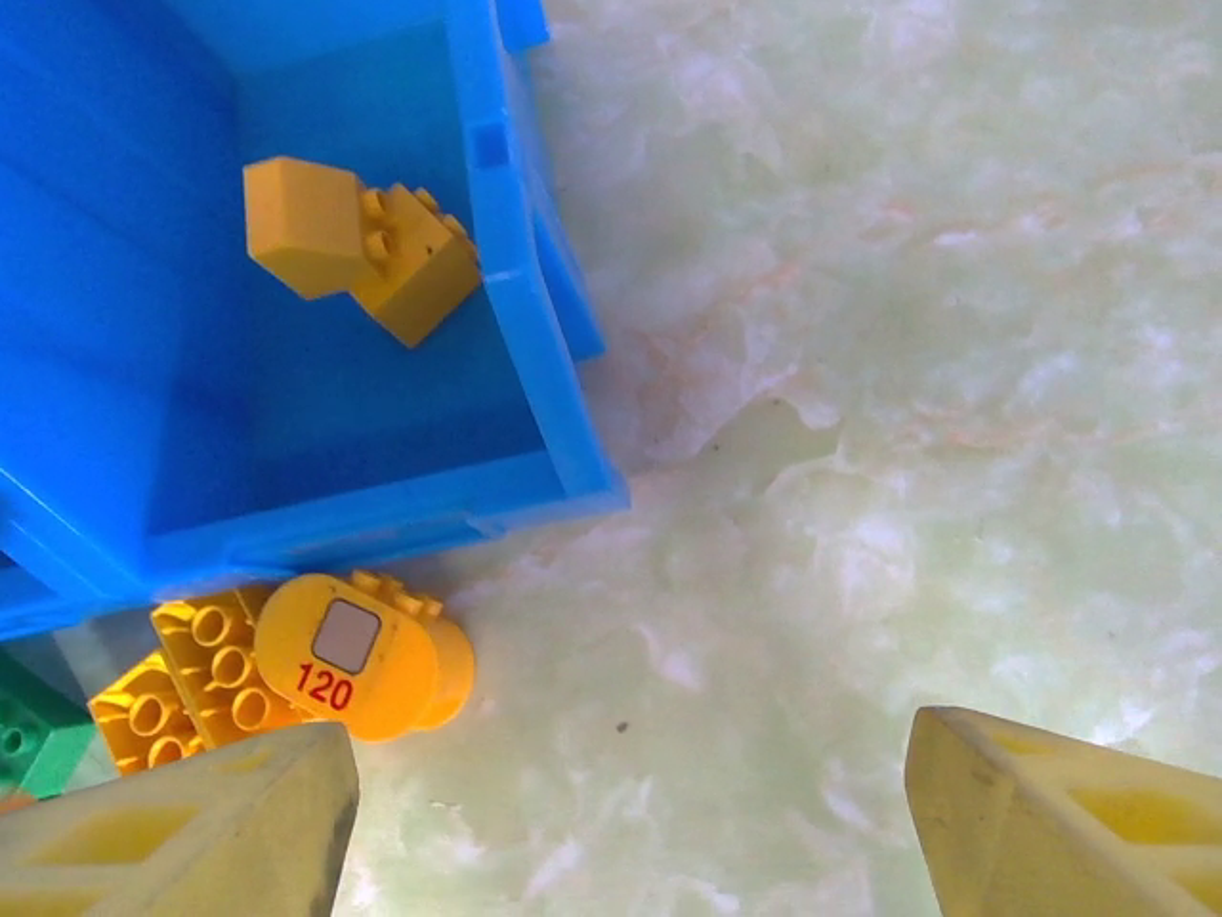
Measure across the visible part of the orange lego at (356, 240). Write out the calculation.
Actual size ≈ 7.9 cm
Opposite edges: (244, 188), (471, 294)
Size in the image = sqrt((471 - 244)^2 + (294 - 188)^2) = 251 px
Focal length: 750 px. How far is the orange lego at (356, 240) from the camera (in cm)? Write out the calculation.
Distance = focal length * actual size / size in the image = 750 * 7.9 / 251 = 23.6 cm
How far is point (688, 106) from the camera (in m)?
0.28
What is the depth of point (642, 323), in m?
0.26
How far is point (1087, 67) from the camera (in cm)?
25.5
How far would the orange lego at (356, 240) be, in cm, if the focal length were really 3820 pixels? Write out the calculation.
Distance = focal length * actual size / size in the image = 3820 * 7.9 / 251 = 120.2 cm
